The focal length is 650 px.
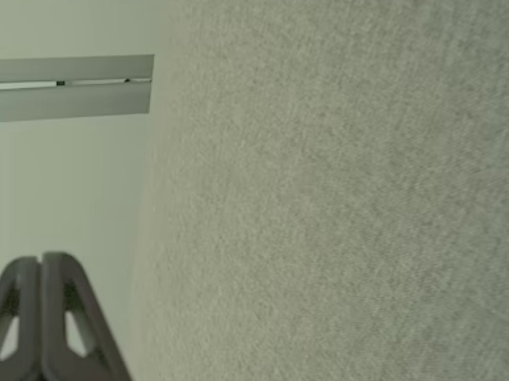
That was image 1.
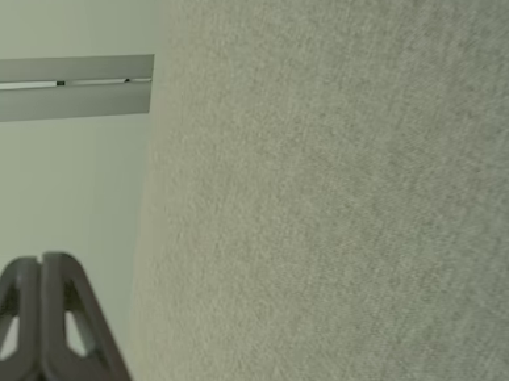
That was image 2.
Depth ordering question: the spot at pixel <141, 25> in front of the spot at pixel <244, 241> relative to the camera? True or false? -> false
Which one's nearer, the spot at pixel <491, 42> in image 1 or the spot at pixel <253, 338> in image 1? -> Looks like the spot at pixel <491, 42> in image 1.
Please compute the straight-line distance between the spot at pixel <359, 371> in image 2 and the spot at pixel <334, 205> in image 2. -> The distance is about 5.4 cm.
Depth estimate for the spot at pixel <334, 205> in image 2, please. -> The depth is 23.6 cm.
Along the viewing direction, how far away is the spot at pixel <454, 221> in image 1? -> About 19.2 cm.
